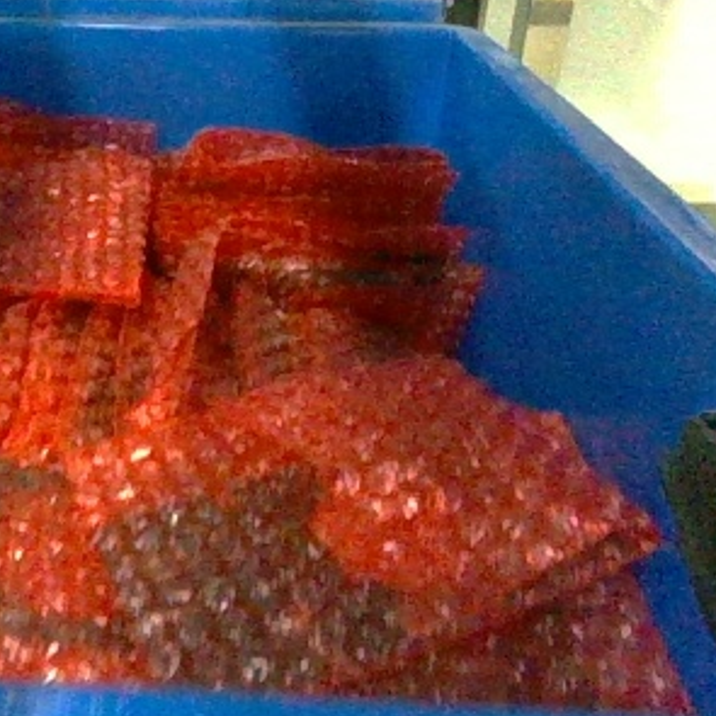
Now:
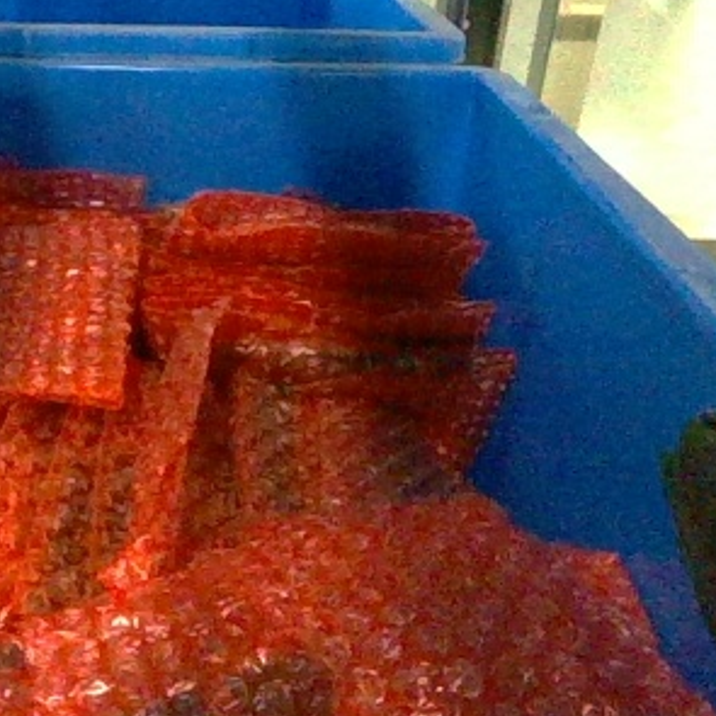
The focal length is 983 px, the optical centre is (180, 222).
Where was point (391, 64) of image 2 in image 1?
[375, 22]
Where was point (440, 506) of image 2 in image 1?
[410, 364]
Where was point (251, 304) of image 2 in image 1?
[250, 225]
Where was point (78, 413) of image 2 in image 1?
[101, 312]
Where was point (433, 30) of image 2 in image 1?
out of view
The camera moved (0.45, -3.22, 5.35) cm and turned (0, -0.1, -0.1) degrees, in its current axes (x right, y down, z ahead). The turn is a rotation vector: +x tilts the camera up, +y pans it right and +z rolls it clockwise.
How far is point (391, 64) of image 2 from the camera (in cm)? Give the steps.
In image 1: (375, 22)
Lens distortion: small
With the camera's turn undone = (375, 22) rotated by (0, 0.1, 0.1) degrees = (377, 22)
Shift in y = 22 - 64 = -42 px
Pixels from centre = 22 - 222 = -200 px
Depth = (focal length * move down - pixels from centre * move ahead) / shift = (983 * (-3.22) - (-200) * 5.35) / (-42) = (-3165.26 - (-1070)) / (-42) = -2095.26 / (-42) = 49.9 cm
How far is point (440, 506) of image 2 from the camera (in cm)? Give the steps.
In image 1: (410, 364)
Lens distortion: small
With the camera's turn undone = (410, 364) rotated by (0, 0.1, 0.1) degrees = (412, 364)
Shift in y = 364 - 506 = -142 px
Pixels from centre = 364 - 222 = 142 px
Depth = (focal length * move down - pixels from centre * move ahead) / shift = (983 * (-3.22) - 142 * 5.35) / (-142) = (-3165.26 - 759.7) / (-142) = -3924.96 / (-142) = 27.6 cm
